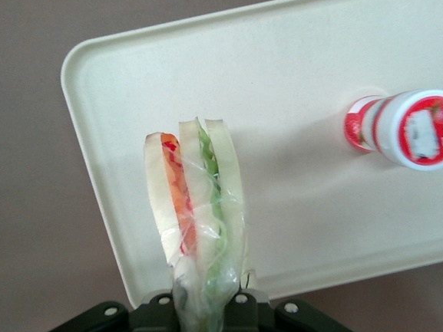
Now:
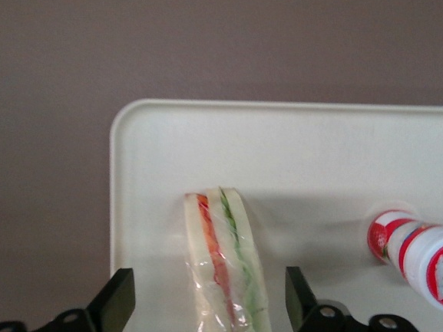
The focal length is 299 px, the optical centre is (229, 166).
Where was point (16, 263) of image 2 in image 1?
[12, 238]
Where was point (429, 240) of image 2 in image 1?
[395, 107]
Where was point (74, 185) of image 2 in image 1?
[44, 150]
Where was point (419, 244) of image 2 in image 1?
[386, 114]
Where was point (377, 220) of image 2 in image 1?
[350, 110]
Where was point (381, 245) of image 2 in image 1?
[357, 132]
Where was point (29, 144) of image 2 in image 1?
out of view
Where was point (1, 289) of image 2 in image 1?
[7, 264]
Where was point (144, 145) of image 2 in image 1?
[100, 91]
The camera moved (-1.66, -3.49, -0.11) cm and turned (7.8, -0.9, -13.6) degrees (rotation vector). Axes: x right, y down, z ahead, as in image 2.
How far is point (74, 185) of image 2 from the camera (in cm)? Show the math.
Match in image 1: (44, 150)
Lens distortion: small
Corrected for the turn = (44, 150) rotated by (-7.8, 0.9, 13.6) degrees = (56, 148)
Disparity in y = 148 - 185 = -37 px
Pixels from centre = 148 - 166 = -18 px
Depth = (focal length * move down - pixels from centre * move ahead) / disparity = (299 * (-3.49) - (-18) * (-0.11)) / (-37) = (-1043.51 - 1.98) / (-37) = -1045.49 / (-37) = 28.3 cm
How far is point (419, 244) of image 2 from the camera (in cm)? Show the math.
Match in image 1: (386, 114)
Lens distortion: small
Corrected for the turn = (386, 114) rotated by (-7.8, 0.9, 13.6) degrees = (394, 193)
Disparity in y = 193 - 244 = -51 px
Pixels from centre = 193 - 166 = 27 px
Depth = (focal length * move down - pixels from centre * move ahead) / disparity = (299 * (-3.49) - 27 * (-0.11)) / (-51) = (-1043.51 - (-2.97)) / (-51) = -1040.54 / (-51) = 20.4 cm
